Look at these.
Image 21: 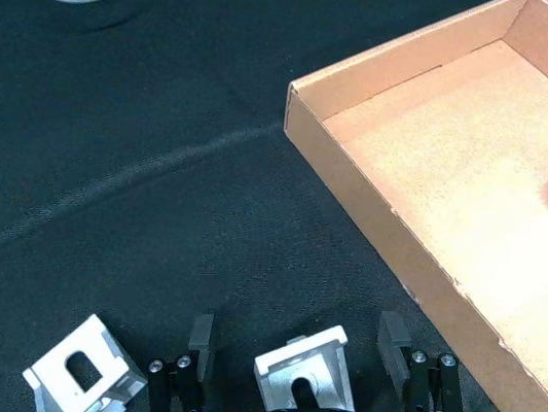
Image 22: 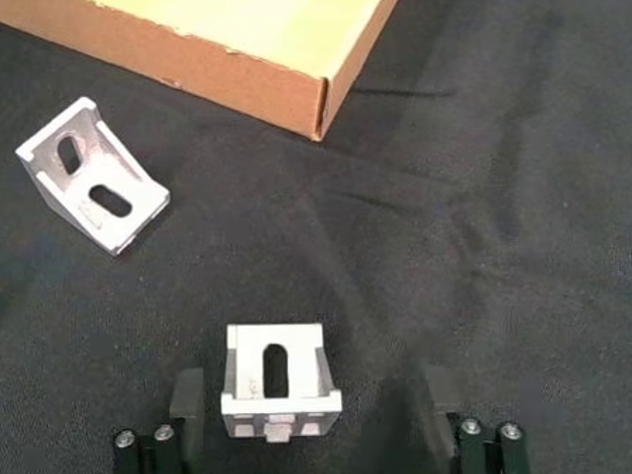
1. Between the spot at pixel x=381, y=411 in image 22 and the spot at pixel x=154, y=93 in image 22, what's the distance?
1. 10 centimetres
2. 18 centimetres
2
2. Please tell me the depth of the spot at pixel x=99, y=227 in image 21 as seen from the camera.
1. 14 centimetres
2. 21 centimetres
2
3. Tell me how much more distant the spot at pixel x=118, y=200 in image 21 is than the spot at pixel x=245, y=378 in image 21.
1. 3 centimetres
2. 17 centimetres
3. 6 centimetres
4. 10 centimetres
1
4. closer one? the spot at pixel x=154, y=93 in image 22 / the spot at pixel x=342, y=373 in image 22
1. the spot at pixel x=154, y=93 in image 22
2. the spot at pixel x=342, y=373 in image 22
2
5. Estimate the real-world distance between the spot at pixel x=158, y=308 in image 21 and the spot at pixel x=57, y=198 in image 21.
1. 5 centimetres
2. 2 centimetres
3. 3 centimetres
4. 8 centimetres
4
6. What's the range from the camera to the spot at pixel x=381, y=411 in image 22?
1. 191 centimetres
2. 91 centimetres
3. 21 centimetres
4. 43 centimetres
3
